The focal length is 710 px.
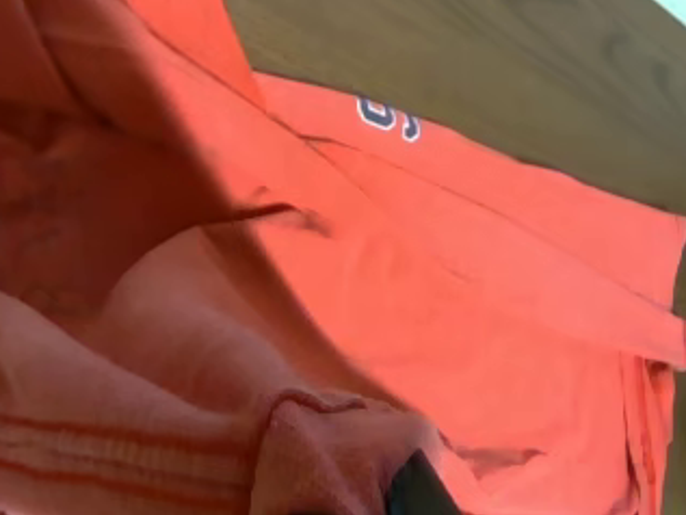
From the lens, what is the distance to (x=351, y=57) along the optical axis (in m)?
0.44

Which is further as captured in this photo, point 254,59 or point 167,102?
point 254,59

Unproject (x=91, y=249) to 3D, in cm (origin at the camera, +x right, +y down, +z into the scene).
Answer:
(-11.0, -0.4, 31.3)

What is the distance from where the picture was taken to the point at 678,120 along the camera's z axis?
0.69 meters

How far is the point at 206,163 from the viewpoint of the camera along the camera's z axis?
1.128 ft

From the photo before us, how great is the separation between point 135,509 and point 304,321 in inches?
10.70

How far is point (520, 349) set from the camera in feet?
1.63

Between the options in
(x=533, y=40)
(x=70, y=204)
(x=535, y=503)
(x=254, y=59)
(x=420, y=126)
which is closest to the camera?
(x=70, y=204)

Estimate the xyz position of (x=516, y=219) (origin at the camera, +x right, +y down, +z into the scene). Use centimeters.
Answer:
(12.4, -2.7, 49.9)

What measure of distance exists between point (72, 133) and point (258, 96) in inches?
3.92

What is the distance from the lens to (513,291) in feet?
1.61

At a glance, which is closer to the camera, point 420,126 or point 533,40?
point 420,126

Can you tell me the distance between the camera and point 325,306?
1.297 feet

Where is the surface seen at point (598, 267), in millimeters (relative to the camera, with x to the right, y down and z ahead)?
(206, 8, 557)

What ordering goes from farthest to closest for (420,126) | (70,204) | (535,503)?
(535,503), (420,126), (70,204)

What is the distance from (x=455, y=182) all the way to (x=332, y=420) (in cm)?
38.3

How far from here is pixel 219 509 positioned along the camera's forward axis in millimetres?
103

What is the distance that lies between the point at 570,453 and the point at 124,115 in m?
0.39

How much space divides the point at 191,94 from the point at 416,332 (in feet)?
0.66

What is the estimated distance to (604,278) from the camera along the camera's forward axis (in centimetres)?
55.1

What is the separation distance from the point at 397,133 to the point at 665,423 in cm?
36.7

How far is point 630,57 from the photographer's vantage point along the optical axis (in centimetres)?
65.0

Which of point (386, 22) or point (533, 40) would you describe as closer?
point (386, 22)
